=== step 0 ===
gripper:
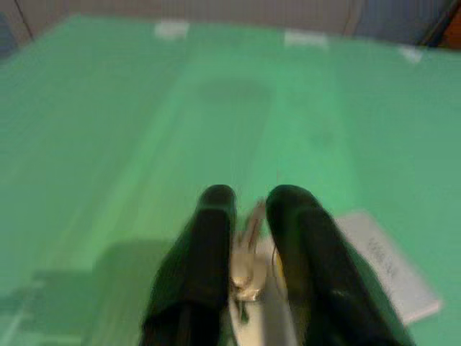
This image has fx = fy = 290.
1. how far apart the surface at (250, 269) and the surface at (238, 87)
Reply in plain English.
Straight-line distance, the surface at (250, 269) to the surface at (238, 87): 152 mm.
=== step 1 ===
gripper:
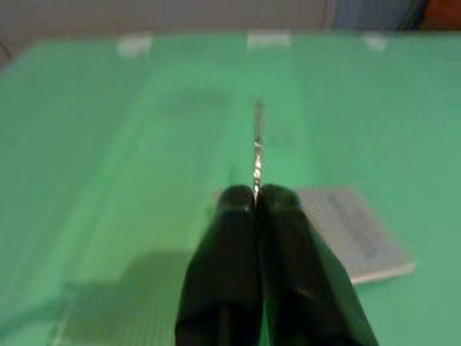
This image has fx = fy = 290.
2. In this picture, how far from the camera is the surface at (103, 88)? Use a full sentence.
The distance from the camera to the surface at (103, 88) is 251 mm.
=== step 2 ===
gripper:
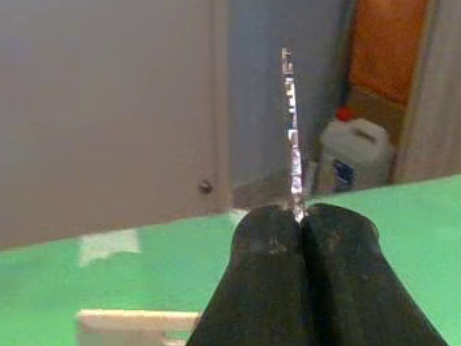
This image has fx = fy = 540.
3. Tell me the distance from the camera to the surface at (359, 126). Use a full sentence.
From the lens, the surface at (359, 126) is about 1121 mm away.
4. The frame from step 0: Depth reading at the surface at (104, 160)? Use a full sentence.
Seen from the camera, the surface at (104, 160) lies at a depth of 167 mm.
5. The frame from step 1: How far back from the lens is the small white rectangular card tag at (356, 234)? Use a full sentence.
The small white rectangular card tag at (356, 234) lies at roughly 148 mm from the camera.
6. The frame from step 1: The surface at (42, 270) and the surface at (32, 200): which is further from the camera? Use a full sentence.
Between the surface at (42, 270) and the surface at (32, 200), the more distant from the lens is the surface at (32, 200).
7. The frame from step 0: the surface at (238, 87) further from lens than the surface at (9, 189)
Yes.
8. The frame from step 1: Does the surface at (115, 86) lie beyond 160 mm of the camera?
Yes.
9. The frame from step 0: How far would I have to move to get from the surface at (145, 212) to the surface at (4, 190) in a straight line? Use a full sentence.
As the crow flies, the surface at (145, 212) to the surface at (4, 190) is 75 mm.
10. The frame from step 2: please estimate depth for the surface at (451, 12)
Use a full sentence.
The depth of the surface at (451, 12) is 890 mm.
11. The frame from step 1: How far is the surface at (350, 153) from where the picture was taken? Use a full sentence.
The distance from the camera to the surface at (350, 153) is 192 mm.
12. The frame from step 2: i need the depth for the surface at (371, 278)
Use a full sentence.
In camera coordinates, the surface at (371, 278) has a depth of 70 mm.
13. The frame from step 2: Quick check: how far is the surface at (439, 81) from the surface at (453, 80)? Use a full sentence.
A straight line from the surface at (439, 81) to the surface at (453, 80) would be 29 mm long.
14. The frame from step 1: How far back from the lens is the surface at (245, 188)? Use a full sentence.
The z-distance from the camera to the surface at (245, 188) is 95 mm.
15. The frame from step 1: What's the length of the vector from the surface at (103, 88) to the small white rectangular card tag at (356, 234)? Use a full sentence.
Going straight from the surface at (103, 88) to the small white rectangular card tag at (356, 234) covers 229 mm.
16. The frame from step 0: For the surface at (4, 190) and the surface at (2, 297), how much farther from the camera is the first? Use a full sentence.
Measured from the camera, the surface at (4, 190) sits behind the surface at (2, 297) by 32 mm.
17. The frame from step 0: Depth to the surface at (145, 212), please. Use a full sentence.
The surface at (145, 212) sits 147 mm from the camera.
